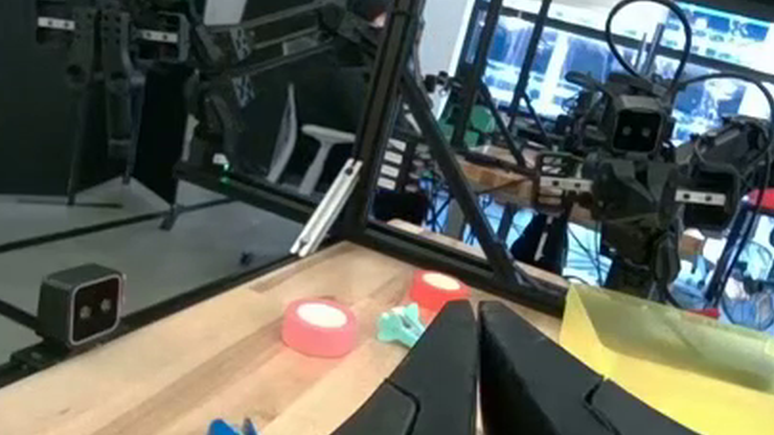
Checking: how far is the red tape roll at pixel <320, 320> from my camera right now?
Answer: Approximately 52.8 centimetres
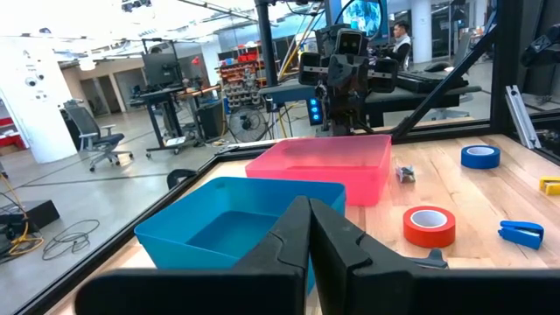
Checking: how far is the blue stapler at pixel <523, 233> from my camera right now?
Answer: Approximately 31.9 centimetres
